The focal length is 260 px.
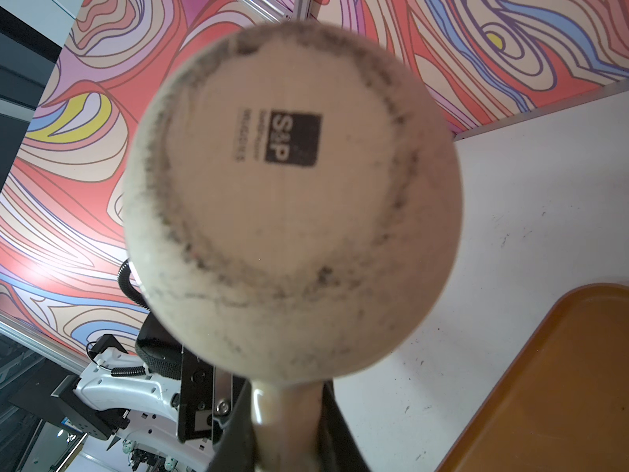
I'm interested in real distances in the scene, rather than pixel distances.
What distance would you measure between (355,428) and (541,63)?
0.615 meters

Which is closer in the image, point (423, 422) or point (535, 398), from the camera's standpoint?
point (535, 398)

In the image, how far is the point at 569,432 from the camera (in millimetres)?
247

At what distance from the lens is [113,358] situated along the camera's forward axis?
33.7 cm

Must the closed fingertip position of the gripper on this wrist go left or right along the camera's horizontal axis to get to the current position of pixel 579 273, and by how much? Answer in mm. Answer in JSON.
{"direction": "right", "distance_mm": 282}

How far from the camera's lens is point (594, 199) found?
1.104 feet

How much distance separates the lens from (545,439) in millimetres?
256

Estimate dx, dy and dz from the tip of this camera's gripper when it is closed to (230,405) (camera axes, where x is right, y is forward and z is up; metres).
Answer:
(-0.035, 0.054, -0.042)

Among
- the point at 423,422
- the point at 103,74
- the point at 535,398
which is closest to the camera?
the point at 535,398

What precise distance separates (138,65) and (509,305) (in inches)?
34.17

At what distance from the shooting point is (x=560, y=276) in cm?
32.0

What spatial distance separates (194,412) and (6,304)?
927 mm

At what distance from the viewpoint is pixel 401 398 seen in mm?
410

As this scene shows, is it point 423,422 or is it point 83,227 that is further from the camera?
point 83,227

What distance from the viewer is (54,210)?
61.9cm

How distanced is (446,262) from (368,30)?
66.3 cm

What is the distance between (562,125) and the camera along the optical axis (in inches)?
16.93

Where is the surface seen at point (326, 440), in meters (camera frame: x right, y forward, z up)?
(0.002, 0.066, -0.047)

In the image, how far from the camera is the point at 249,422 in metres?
0.068

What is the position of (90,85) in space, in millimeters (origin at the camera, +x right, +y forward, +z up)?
(-566, 598, 357)

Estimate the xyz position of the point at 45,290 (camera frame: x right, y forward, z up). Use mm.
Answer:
(-746, 642, -142)

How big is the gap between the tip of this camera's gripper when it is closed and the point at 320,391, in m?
0.027

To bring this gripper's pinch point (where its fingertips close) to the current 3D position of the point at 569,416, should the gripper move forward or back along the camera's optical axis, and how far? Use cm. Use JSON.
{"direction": "forward", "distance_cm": 15.9}

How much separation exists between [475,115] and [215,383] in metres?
0.706

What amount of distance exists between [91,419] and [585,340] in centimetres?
56.0

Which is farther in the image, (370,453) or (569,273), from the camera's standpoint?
(370,453)

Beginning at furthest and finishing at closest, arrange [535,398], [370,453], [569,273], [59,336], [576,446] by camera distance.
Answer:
[59,336] → [370,453] → [569,273] → [535,398] → [576,446]
